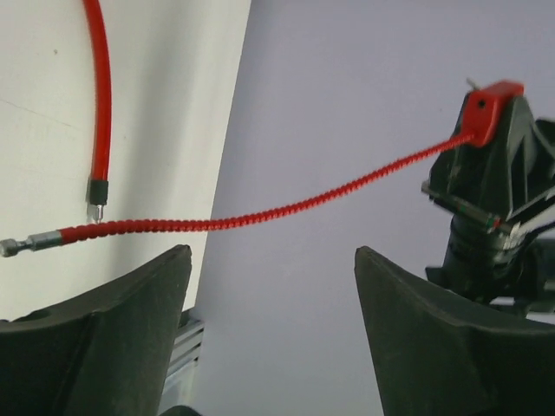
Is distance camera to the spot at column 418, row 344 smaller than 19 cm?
yep
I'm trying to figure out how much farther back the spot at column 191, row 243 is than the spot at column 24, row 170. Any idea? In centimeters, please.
The difference in camera distance, the spot at column 191, row 243 minus the spot at column 24, row 170, is 30.0 cm.
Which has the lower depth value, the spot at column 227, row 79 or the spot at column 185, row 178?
Of the two, the spot at column 227, row 79 and the spot at column 185, row 178, the one nearest the camera is the spot at column 185, row 178.
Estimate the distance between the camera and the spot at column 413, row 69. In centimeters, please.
The spot at column 413, row 69 sits 62.3 cm from the camera.
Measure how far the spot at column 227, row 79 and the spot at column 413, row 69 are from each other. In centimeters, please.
The real-world distance between the spot at column 227, row 79 and the spot at column 413, row 69 is approximately 34.4 cm.
